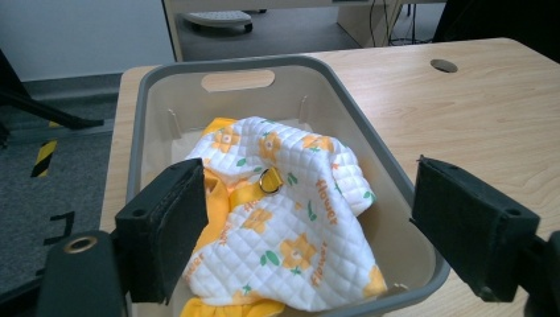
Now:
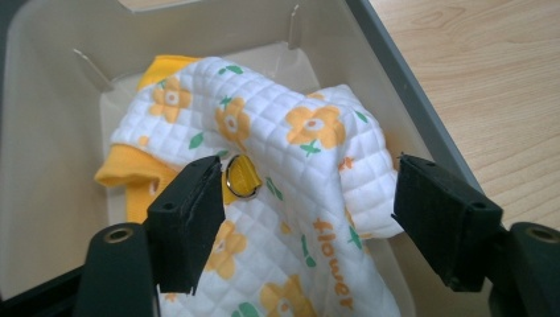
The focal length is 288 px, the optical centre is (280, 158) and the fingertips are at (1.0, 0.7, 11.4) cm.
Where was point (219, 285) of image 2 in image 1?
[255, 237]
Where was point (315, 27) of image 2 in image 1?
[316, 108]
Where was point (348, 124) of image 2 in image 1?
[335, 145]
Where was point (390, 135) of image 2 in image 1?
[361, 161]
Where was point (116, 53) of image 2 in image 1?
[190, 114]
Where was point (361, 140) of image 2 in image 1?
[343, 156]
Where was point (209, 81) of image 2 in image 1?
[254, 126]
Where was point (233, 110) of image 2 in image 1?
[270, 137]
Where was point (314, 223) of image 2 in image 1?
[316, 183]
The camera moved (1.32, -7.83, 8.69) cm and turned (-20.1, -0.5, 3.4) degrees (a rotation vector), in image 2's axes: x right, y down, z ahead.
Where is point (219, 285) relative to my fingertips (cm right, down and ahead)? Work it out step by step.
Same point in image 1: (255, 237)
Lens distortion: small
Corrected for the turn = (255, 237) rotated by (20.1, 0.5, -3.4) degrees = (260, 135)
Shift in y = 135 − 285 = -150 px
Pixels from centre = 135 − 158 = -23 px
Depth = (focal length × move down − pixels from centre × move ahead) / shift = (288 × (-7.83) − (-23) × 8.69) / (-150) = (-2255.04 − (-199.87)) / (-150) = -2055.17 / (-150) = 13.7 cm
Right of the camera = (x − centre x) × depth / focal length = (219 − 280) × 13.7 / 288 = -2.9 cm
Down from the camera = (y − centre y) × depth / focal length = (285 − 158) × 13.7 / 288 = 6.0 cm
Offset = (right, down, depth) − fingertips = (-2.9, 6.0, 13.7) − (1.0, 0.7, 11.4) = (-3.9, 5.3, 2.3) cm
Between the fingers? no
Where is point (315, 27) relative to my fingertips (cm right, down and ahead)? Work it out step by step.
Same point in image 1: (316, 108)
Lens distortion: small
Corrected for the turn = (316, 108) rotated by (20.1, 0.5, -3.4) degrees = (317, -11)
Shift in y = -11 − 27 = -38 px
Pixels from centre = -11 − 158 = -169 px
Depth = (focal length × move down − pixels from centre × move ahead) / shift = (288 × (-7.83) − (-169) × 8.69) / (-38) = (-2255.04 − (-1468.61)) / (-38) = -786.43 / (-38) = 20.7 cm
Right of the camera = (x − centre x) × depth / focal length = (315 − 280) × 20.7 / 288 = 2.5 cm
Down from the camera = (y − centre y) × depth / focal length = (27 − 158) × 20.7 / 288 = -9.4 cm
Offset = (right, down, depth) − fingertips = (2.5, -9.4, 20.7) − (1.0, 0.7, 11.4) = (1.5, -10.1, 9.3) cm
Between the fingers? no
